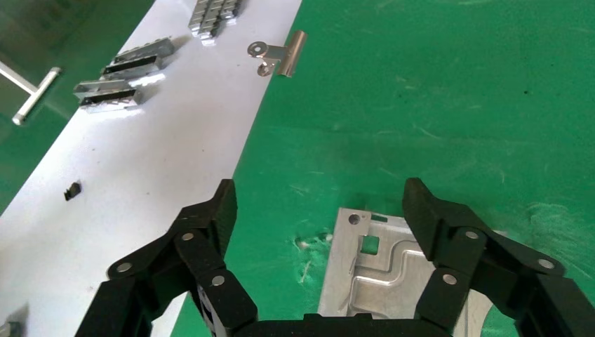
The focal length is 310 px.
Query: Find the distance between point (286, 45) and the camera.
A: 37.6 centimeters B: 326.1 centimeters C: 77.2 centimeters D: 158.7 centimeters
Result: A
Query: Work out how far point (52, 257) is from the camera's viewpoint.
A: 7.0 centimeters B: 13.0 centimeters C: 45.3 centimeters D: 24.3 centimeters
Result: C
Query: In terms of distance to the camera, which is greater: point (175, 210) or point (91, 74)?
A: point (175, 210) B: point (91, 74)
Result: B
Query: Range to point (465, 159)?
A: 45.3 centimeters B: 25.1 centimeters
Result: B
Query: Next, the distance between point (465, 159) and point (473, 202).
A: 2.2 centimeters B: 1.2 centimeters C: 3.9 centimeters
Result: C
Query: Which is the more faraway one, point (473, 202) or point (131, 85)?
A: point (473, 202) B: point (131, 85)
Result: B
